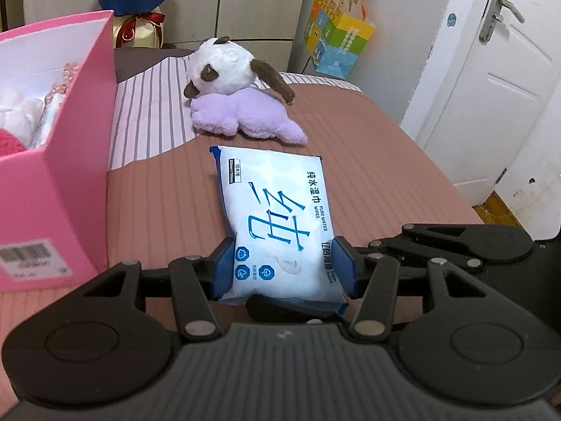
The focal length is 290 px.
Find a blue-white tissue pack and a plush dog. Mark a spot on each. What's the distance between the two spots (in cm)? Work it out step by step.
Blue-white tissue pack: at (274, 195), depth ~ 17.6 cm
Plush dog: at (222, 68), depth ~ 28.0 cm
Difference in the image plane ~ 13.6 cm
Depth difference = 28.0 - 17.6 = 10.4 cm
Distance = sqrt(difference in the image plane**2 + depth difference**2) = sqrt(13.6**2 + 10.4**2) = 17.1 cm
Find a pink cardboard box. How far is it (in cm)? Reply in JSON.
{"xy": [38, 204], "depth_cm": 9.2}
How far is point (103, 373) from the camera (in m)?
0.038
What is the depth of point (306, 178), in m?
0.191
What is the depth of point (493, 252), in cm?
11.8
